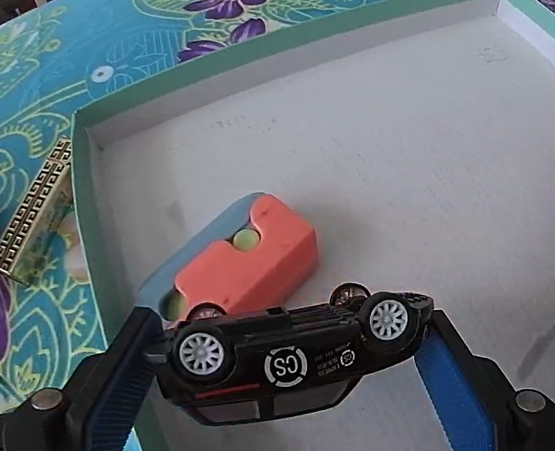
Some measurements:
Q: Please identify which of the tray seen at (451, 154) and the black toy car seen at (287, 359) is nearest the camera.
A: The black toy car, it seems.
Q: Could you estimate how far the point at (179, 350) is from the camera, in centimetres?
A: 8.9 cm, roughly.
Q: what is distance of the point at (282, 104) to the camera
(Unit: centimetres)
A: Maybe 21.9 cm.
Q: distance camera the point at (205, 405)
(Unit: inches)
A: I'd estimate 3.7 in.
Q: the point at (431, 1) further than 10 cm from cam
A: yes
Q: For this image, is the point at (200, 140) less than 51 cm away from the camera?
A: yes
